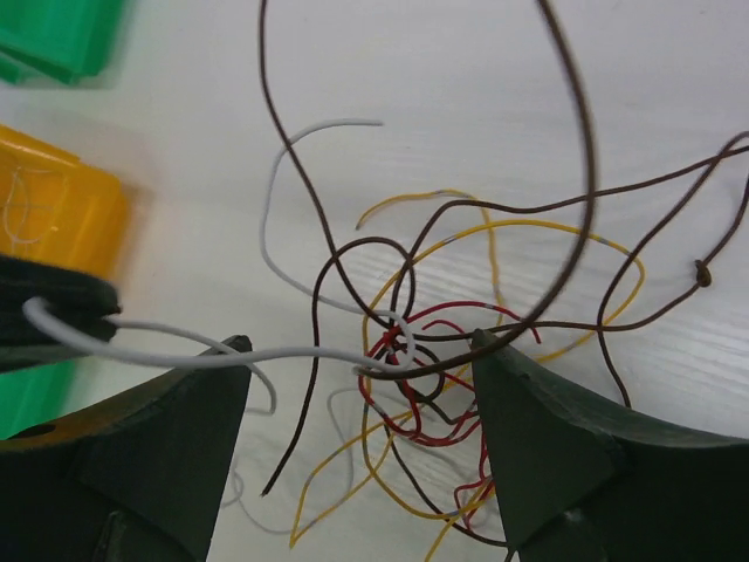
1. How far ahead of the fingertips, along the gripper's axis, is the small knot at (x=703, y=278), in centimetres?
2.5 centimetres.
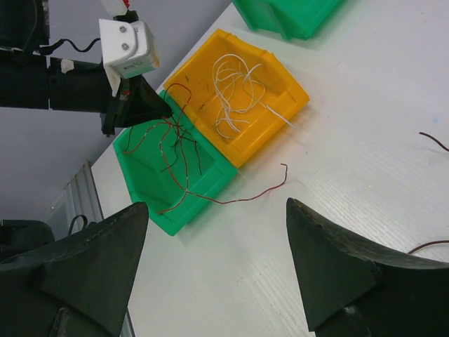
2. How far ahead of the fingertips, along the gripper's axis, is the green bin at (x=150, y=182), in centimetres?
16.5 centimetres.
